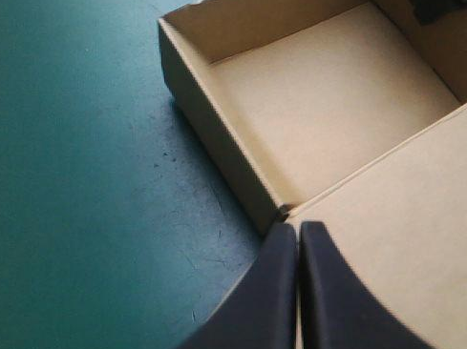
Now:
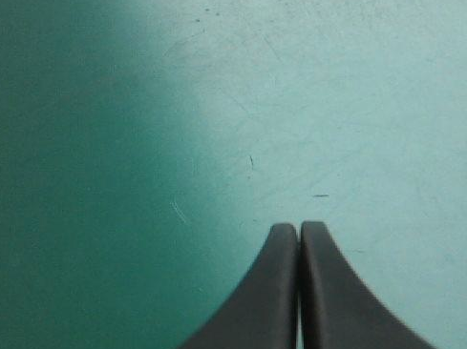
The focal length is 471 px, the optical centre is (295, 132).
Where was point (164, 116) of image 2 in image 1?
[123, 267]
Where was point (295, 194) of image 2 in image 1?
hidden
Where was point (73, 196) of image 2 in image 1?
[44, 345]
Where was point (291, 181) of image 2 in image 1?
hidden
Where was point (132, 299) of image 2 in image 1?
out of view
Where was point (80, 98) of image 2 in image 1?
[49, 244]
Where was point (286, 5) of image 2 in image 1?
hidden
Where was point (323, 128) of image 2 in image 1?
hidden
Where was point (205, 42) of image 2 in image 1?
[162, 190]
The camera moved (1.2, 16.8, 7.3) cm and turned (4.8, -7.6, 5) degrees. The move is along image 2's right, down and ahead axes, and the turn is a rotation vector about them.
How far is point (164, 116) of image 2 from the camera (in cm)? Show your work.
Same point in image 1: (123, 267)
Lens distortion: small
Without the rotation = (123, 267) rotated by (-4.8, 7.6, -5) degrees = (201, 317)
Disparity in y = 317 - 116 = 201 px
Pixels from centre = 317 - 132 = 185 px
Depth = (focal length · move down - pixels from centre · move ahead) / disparity = (471 · 16.8 - 185 · 7.3) / 201 = (7912.8 - 1350.5) / 201 = 6562.3 / 201 = 32.6 cm
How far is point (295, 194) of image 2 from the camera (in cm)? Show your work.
Same point in image 1: hidden, so can't triangulate
Depth ≈ 29.6 cm
